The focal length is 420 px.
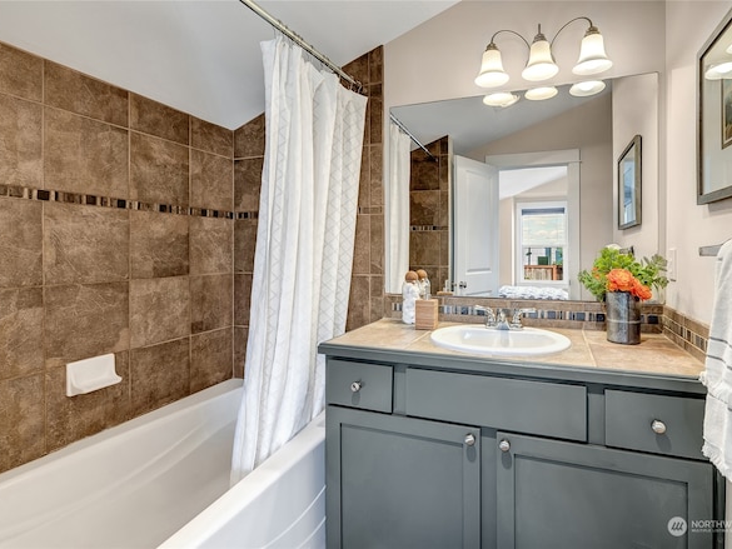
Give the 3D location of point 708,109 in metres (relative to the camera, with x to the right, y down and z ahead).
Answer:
(0.96, -0.46, 1.20)

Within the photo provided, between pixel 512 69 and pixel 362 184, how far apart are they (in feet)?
2.82

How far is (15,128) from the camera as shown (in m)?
1.48

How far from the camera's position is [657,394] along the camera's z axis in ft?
3.80

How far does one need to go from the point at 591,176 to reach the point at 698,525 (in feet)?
4.14

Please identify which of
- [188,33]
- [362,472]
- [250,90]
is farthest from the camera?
[250,90]

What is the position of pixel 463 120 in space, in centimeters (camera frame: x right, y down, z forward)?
(46, -72, 199)

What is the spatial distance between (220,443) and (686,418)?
6.41 ft

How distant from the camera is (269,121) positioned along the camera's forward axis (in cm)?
161

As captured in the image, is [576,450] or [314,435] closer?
[576,450]

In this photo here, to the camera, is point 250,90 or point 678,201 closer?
point 678,201

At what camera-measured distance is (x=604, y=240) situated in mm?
1782

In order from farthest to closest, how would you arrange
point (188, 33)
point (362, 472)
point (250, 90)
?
point (250, 90) > point (188, 33) > point (362, 472)

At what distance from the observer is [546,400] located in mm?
1261

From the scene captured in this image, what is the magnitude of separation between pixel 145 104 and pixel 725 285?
7.22 ft

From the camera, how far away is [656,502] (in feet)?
3.80

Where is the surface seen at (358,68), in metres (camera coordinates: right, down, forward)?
(-0.04, -1.06, 2.18)

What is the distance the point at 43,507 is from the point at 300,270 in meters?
1.21

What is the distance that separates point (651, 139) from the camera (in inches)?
65.8

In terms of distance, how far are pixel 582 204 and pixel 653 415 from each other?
94 centimetres

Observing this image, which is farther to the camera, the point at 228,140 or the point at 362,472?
the point at 228,140

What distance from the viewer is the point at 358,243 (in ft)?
7.22

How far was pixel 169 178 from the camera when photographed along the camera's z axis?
6.80 feet
